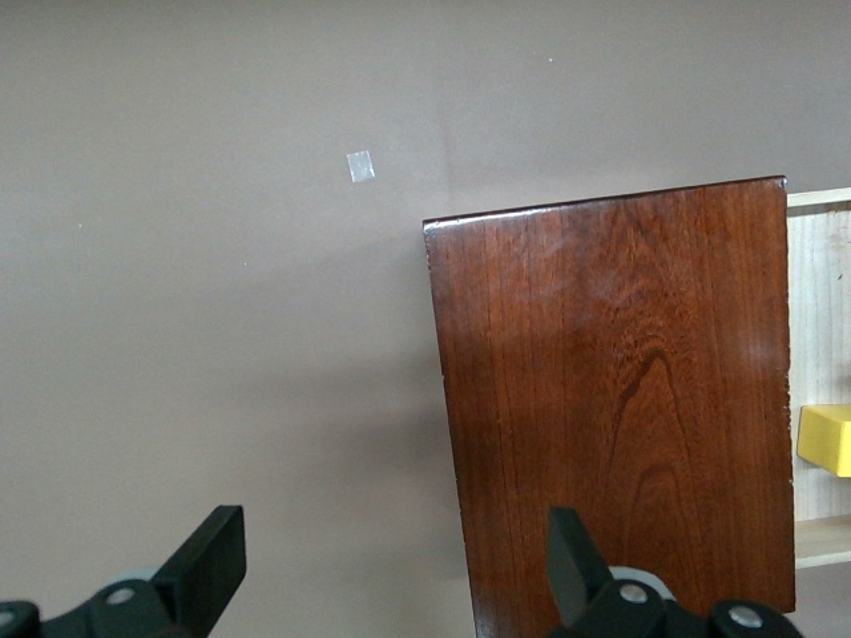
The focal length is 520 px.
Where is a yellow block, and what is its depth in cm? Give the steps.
Pixel: (826, 424)
Endpoints: (824, 406), (824, 468)
Size in pixels = 468 - 406 = 62 px
Real size ~ 5.6 cm
Distance = focal length * real size / size in pixels = 520 * 5.6 / 62 = 47.0 cm
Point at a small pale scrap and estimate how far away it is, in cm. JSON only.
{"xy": [362, 169], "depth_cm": 55.6}
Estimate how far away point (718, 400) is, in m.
0.38
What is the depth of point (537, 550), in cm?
39.6
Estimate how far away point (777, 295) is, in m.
0.37
